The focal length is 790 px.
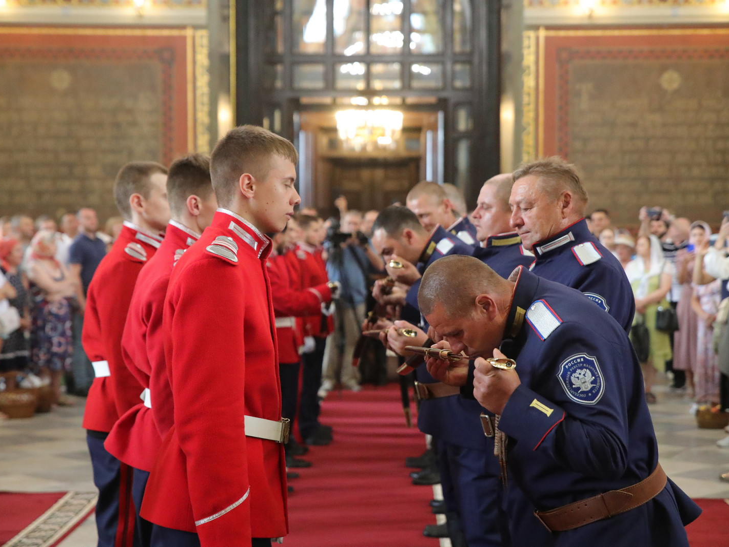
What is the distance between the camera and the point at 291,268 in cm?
593

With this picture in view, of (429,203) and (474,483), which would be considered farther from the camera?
(429,203)

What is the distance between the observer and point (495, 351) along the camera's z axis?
1.75 m

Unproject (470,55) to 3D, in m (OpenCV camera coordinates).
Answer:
(1.68, -3.46, 12.44)

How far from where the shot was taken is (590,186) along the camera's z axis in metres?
11.7

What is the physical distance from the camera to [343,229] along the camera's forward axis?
9687 mm

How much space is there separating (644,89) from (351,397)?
6776mm

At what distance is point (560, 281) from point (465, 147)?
978 cm

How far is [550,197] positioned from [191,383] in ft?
5.24

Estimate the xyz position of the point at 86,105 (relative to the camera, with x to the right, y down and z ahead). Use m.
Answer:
(-4.14, -2.50, 11.79)

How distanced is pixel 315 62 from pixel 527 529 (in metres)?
11.3

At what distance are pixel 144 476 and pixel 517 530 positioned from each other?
1178 millimetres

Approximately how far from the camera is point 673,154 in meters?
11.6

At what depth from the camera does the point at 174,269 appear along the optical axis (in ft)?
6.59

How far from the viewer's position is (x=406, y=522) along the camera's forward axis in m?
4.32

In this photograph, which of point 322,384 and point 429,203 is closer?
point 429,203

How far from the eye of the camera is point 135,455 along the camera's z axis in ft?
7.79

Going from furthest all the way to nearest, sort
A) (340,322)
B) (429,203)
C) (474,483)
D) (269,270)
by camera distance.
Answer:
(340,322) → (269,270) → (429,203) → (474,483)

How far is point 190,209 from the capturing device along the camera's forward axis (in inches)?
100

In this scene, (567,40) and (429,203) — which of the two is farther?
(567,40)

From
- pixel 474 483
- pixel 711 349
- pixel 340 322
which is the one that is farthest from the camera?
pixel 340 322

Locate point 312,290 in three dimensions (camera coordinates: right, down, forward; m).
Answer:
(-0.36, 0.12, 5.48)

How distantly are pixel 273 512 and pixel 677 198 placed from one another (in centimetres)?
1095
